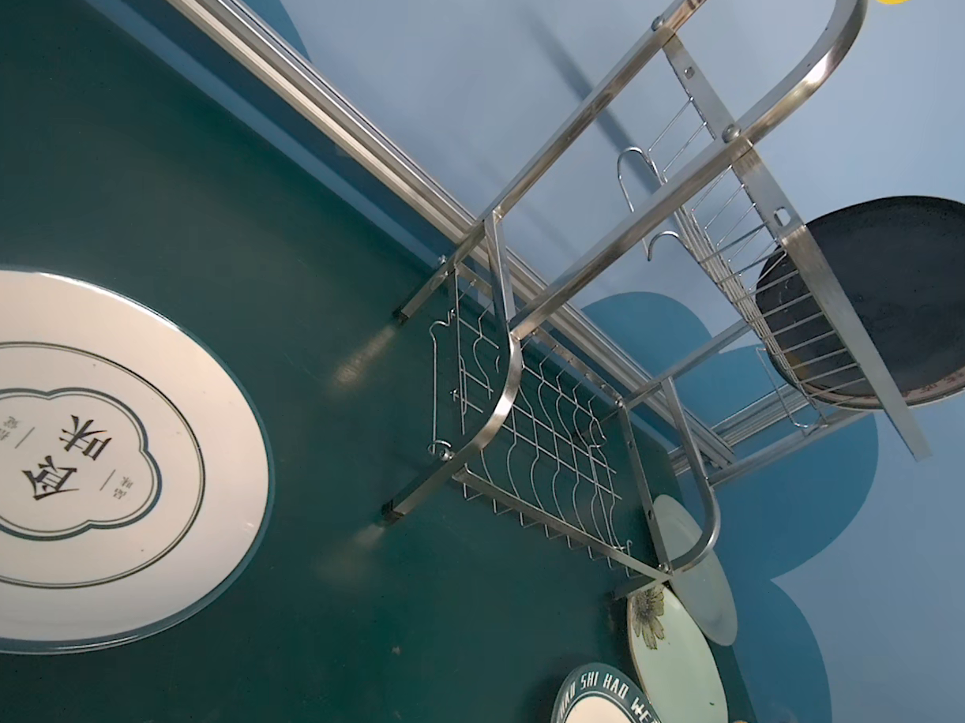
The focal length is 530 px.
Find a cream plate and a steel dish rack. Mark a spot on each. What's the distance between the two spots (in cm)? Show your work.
Cream plate: at (12, 467), depth ~ 25.1 cm
Steel dish rack: at (512, 461), depth ~ 56.4 cm
Difference in the image plane ~ 24.5 cm
Depth difference = 56.4 - 25.1 = 31.3 cm
Distance = sqrt(difference in the image plane**2 + depth difference**2) = sqrt(24.5**2 + 31.3**2) = 39.7 cm
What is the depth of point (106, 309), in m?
0.308
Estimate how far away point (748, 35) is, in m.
0.516
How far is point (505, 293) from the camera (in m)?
0.400
